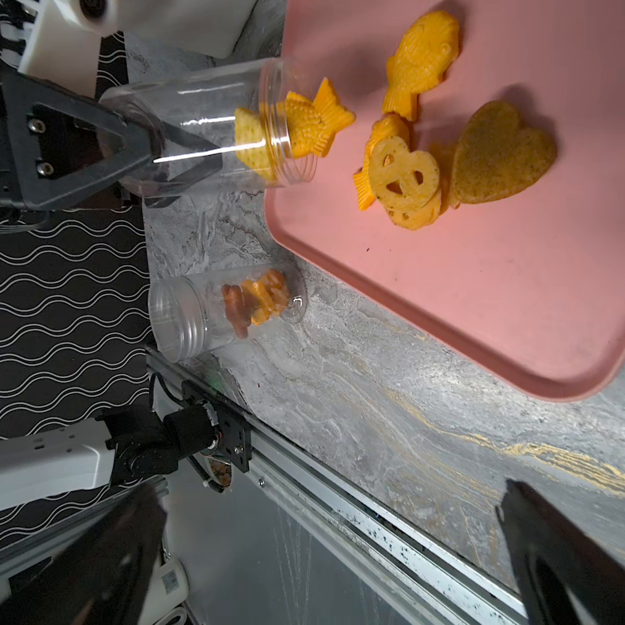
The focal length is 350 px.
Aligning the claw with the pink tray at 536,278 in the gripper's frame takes 0.113 m to the right and 0.012 m up.
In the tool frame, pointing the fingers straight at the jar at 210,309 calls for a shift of 0.105 m to the left and 0.042 m down.
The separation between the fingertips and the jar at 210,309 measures 0.224 m.
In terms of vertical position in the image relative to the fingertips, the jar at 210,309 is further up.
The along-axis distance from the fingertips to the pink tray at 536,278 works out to 0.123 m.
